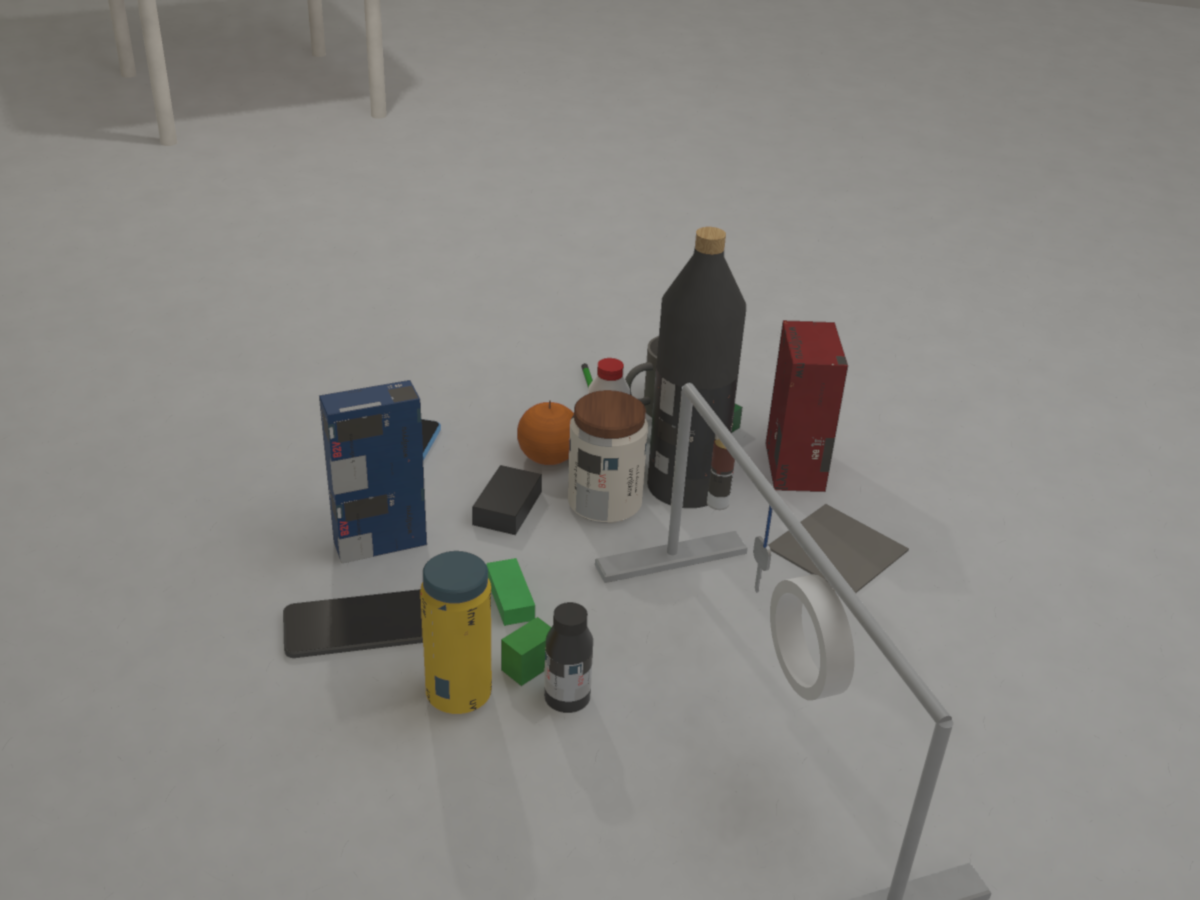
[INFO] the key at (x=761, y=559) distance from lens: 1.10 meters
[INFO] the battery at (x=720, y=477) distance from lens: 1.16 meters
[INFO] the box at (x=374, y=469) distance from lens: 1.24 meters
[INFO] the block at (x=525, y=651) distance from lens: 1.14 meters
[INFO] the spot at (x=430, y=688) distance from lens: 1.12 meters
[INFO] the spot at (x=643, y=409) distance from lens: 1.32 meters
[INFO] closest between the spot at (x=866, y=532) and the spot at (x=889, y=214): The spot at (x=866, y=532)
